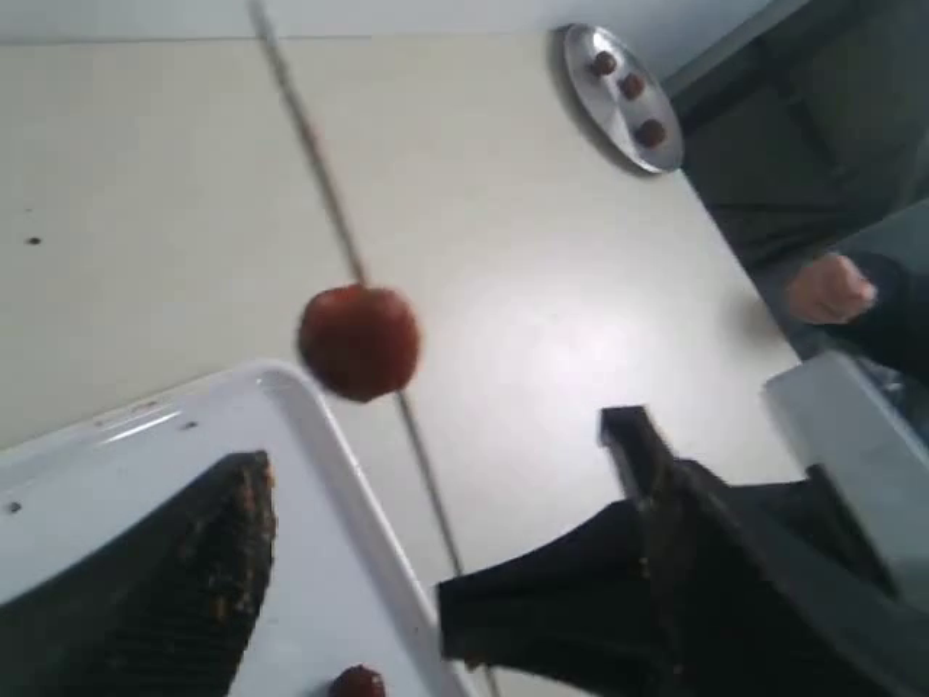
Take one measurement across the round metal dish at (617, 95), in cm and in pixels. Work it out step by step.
Real size ≈ 20.5 cm
Opposite edges: (565, 31), (679, 168)
Size in pixels = √((679 − 565)² + (168 − 31)²) = 178 px
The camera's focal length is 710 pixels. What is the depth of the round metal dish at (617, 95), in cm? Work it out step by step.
Distance from the camera = focal length × real size ÷ size in pixels = 710 × 20.5 ÷ 178 = 81.8 cm
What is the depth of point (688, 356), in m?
0.70
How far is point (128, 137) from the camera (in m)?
0.41
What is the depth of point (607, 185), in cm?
73.6
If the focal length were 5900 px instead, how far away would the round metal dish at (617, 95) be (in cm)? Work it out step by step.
Distance from the camera = focal length × real size ÷ size in pixels = 5900 × 20.5 ÷ 178 = 679.5 cm
